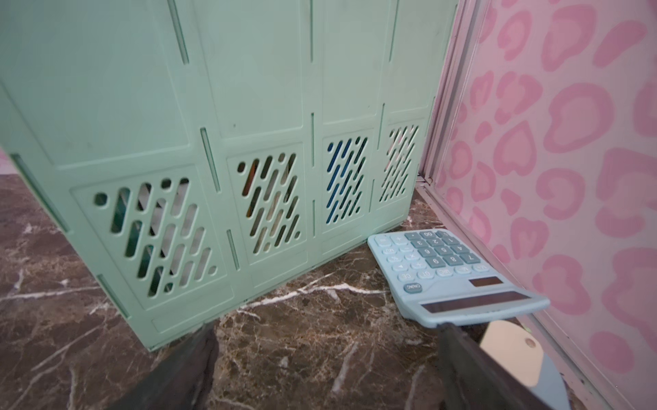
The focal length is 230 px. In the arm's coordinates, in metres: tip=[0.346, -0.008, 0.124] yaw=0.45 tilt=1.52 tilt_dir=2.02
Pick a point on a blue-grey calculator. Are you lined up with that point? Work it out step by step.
Blue-grey calculator: pixel (444, 270)
Going straight down, the gripper lands: below the image
Offset right in the image ≈ 0.126 m
Offset up in the image ≈ 0.123 m
Image right, in the arm's axes = (cos(yaw), sin(yaw)) = (cos(0.45), sin(0.45)) = (0.900, 0.435)
Image up, in the arm's axes = (-sin(yaw), cos(yaw)) = (-0.435, 0.900)
Move = offset right × image right + offset up × image up = 0.126 × (0.900, 0.435) + 0.123 × (-0.435, 0.900) = (0.060, 0.166) m
Goal = tip + move = (0.346, -0.008) + (0.060, 0.166) = (0.406, 0.158) m
Length of the move = √(0.060² + 0.166²) = 0.177 m
Lined up (within 0.02 m)? 0.177 ≥ 0.02, so no
